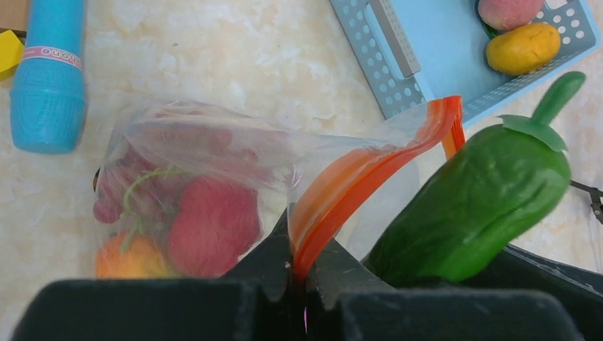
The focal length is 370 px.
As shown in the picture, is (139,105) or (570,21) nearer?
(139,105)

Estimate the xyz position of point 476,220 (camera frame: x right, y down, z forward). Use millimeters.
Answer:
(51, 14, 108)

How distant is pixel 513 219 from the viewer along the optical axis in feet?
0.34

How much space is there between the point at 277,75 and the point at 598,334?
1.013ft

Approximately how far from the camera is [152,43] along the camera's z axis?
1.059ft

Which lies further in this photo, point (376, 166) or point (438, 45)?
point (438, 45)

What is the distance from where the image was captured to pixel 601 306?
0.410ft

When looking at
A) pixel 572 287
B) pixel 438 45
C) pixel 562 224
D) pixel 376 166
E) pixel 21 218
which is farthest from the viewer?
pixel 562 224

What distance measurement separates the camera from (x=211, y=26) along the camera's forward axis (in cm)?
34.6

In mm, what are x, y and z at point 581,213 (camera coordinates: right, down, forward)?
(397, 61, 522)

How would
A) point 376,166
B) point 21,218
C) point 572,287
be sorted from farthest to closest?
1. point 21,218
2. point 572,287
3. point 376,166

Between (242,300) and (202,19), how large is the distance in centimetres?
35.5

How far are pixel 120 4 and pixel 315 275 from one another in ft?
1.07

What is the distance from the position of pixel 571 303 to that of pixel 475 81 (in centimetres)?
39.5

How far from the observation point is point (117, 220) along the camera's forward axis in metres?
0.28

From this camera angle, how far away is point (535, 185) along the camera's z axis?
10.1cm

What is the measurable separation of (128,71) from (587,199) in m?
0.61

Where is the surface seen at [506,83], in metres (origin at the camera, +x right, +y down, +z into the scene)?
(0.266, -0.113, 0.477)

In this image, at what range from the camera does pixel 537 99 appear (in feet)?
1.69

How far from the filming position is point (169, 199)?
0.27 m

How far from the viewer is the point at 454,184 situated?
11.3 centimetres

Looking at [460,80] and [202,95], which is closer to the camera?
[202,95]

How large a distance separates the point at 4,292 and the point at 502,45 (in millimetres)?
544
